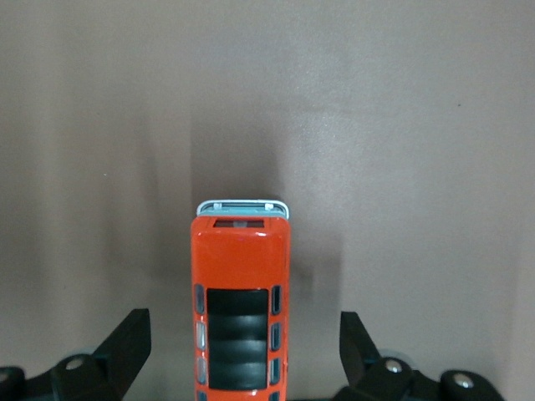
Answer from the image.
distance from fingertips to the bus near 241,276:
3.6 centimetres.
